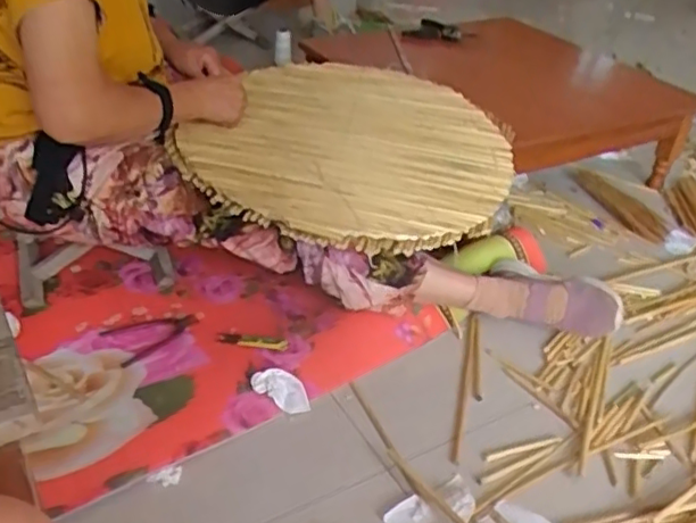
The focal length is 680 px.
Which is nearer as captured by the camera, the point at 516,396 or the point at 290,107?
the point at 516,396

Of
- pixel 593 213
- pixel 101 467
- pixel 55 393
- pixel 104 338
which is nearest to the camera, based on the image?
pixel 101 467

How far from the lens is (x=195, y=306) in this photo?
3.884ft

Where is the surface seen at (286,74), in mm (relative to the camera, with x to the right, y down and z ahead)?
(-120, -361, 1315)

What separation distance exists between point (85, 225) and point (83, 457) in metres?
0.340

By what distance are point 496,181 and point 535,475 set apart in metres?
0.467

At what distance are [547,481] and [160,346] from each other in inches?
24.52

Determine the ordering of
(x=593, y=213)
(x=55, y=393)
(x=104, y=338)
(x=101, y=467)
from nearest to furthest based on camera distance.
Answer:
1. (x=101, y=467)
2. (x=55, y=393)
3. (x=104, y=338)
4. (x=593, y=213)

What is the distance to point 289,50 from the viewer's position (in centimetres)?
228.7

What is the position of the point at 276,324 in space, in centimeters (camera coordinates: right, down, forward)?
(-12.1, 10.7, 115.7)

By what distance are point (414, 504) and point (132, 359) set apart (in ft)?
1.606

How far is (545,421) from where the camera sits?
40.37 inches

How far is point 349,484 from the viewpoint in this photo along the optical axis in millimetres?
921

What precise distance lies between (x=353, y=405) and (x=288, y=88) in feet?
1.923

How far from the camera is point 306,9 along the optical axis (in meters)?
2.432

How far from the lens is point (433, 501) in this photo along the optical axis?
2.899 feet

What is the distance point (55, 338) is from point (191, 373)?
274mm

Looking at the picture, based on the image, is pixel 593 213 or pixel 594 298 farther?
pixel 593 213

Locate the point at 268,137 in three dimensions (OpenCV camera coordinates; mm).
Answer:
(-131, -207, 1133)

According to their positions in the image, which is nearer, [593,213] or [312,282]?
[312,282]

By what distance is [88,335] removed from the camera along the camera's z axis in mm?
1103

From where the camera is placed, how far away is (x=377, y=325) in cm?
114.7

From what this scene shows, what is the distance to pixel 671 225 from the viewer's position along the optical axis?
152.2 cm
